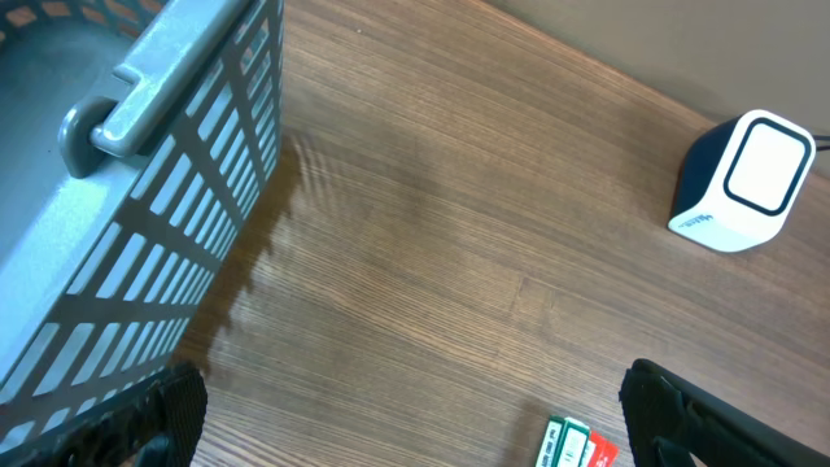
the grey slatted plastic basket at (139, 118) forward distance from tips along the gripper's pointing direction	4.7 centimeters
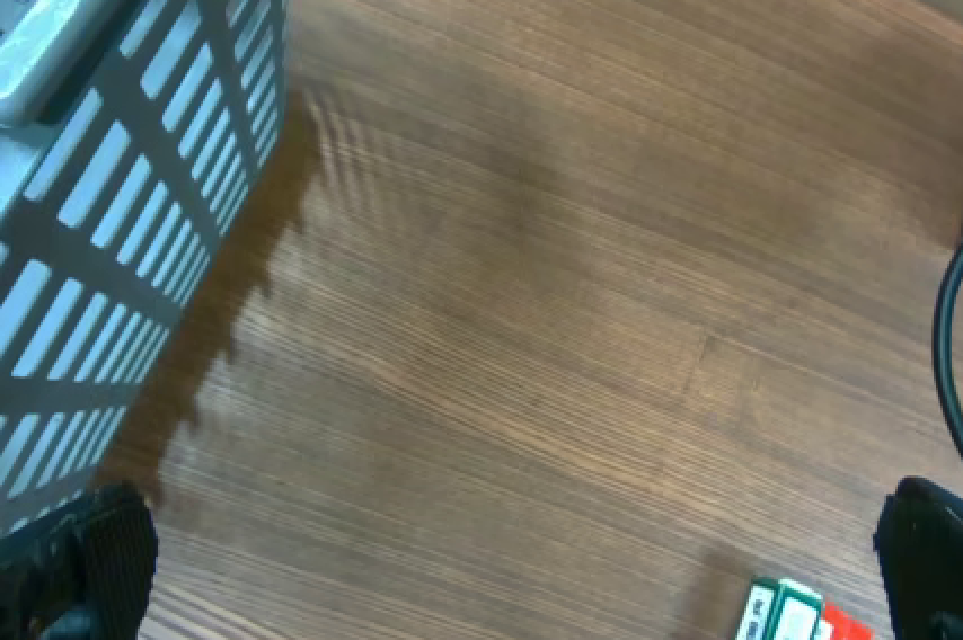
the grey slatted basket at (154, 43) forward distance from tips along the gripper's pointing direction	9.9 centimeters
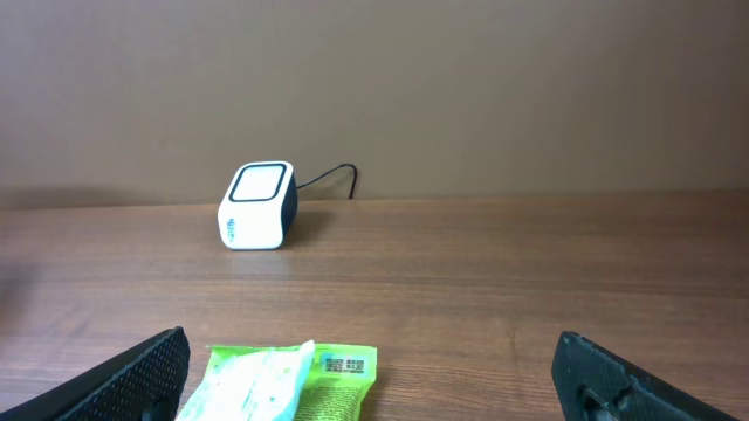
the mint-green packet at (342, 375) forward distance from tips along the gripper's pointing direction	14.3 centimeters
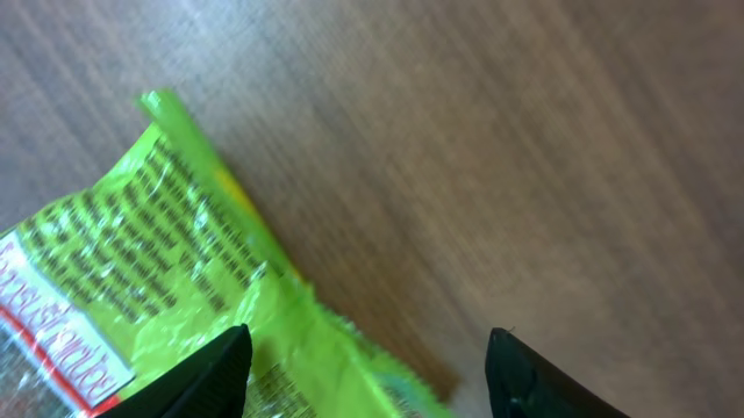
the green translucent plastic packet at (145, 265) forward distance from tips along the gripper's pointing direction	1.5 centimeters
